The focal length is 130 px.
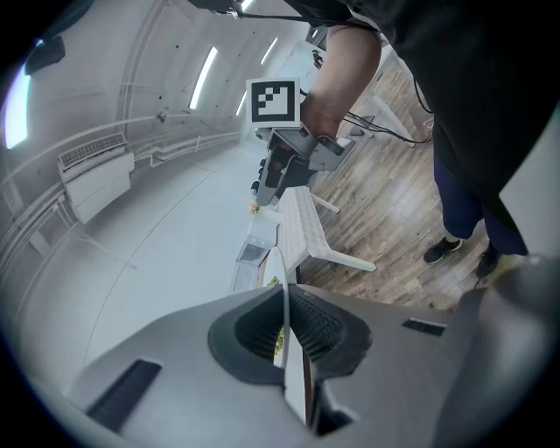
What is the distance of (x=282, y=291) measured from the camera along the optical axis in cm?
10.1

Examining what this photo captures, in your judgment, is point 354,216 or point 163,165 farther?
point 163,165

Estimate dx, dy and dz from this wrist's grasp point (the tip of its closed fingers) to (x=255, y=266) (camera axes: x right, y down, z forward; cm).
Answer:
(-28.4, 40.8, 119.8)

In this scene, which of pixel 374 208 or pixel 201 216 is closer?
pixel 374 208

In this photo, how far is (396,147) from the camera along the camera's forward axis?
1.03m

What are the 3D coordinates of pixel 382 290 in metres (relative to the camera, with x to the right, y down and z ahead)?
(0.768, 0.529, 0.796)

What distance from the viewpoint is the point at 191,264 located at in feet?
4.23

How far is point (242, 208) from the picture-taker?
247.3cm

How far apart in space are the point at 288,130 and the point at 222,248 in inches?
70.14

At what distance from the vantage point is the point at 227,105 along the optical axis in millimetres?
3742

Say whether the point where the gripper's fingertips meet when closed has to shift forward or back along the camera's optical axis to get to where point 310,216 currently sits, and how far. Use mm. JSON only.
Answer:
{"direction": "forward", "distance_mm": 861}

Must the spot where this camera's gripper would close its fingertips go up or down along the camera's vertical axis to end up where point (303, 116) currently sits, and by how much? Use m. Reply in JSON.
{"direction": "up", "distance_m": 0.201}

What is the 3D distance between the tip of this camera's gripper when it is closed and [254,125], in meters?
0.17

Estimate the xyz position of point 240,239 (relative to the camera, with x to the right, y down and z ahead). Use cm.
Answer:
(-62.5, 26.4, 192.4)

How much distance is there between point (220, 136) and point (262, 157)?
222.3 centimetres

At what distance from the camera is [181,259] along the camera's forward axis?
1266 mm

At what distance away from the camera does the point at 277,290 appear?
0.323ft

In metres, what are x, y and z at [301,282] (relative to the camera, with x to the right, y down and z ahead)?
(0.284, 0.882, 1.814)

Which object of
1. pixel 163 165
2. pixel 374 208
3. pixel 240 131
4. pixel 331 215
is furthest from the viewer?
pixel 240 131

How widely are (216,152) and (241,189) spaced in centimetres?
218.0

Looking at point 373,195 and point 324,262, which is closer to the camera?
point 373,195

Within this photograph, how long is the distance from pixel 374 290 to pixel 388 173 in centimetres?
112.1

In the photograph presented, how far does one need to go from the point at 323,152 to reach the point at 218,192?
8.729ft

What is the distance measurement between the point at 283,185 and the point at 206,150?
4791 mm

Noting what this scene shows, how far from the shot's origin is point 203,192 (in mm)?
2230

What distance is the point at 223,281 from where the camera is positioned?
1.36m

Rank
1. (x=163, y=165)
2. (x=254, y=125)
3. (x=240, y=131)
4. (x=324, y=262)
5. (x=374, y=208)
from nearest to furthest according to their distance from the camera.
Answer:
1. (x=254, y=125)
2. (x=374, y=208)
3. (x=324, y=262)
4. (x=163, y=165)
5. (x=240, y=131)
